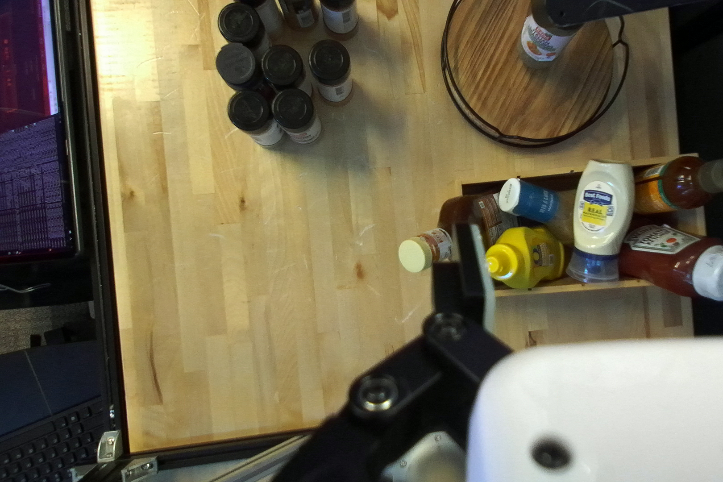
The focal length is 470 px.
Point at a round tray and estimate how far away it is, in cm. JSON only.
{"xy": [528, 106], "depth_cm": 61.6}
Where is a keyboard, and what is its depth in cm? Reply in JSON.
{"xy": [51, 446], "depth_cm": 74.6}
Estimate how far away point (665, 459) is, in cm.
6.7
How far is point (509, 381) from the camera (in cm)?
8.6
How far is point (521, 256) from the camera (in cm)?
52.1
